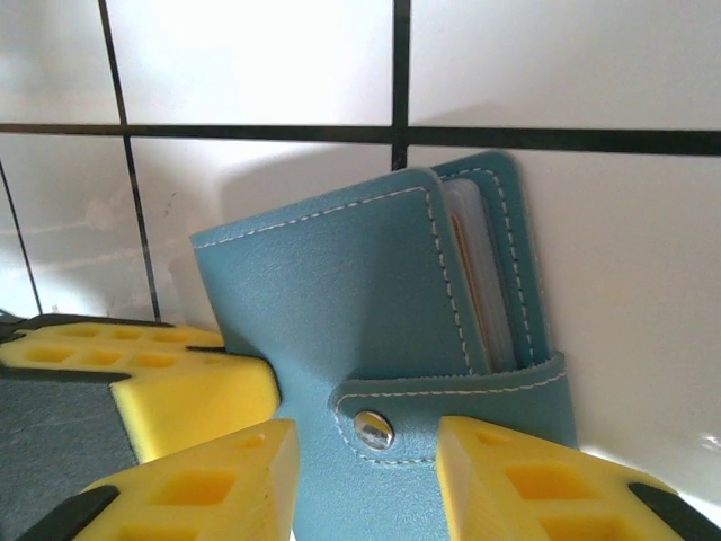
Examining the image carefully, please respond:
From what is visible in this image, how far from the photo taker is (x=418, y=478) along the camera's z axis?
9.8cm

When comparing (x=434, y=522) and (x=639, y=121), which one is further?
(x=434, y=522)

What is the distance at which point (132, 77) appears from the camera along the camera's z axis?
0.134 metres

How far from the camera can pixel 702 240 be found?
0.237 feet

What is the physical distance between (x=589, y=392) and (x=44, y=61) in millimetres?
198

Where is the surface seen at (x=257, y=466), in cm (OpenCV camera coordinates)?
(-1.6, 3.0, 6.9)

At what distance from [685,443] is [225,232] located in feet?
0.341

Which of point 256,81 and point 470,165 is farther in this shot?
point 256,81

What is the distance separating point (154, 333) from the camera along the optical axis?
13.3 cm

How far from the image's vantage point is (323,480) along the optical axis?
11.4 centimetres

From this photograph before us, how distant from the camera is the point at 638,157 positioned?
74mm

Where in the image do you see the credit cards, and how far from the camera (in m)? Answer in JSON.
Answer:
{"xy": [482, 282], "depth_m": 0.084}

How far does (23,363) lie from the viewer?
0.101 metres

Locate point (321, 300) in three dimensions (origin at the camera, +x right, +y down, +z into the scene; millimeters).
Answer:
(-8, 5, 97)

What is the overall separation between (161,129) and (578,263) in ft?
0.396

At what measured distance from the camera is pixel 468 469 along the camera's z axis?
7.2 cm

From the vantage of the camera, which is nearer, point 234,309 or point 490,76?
point 490,76
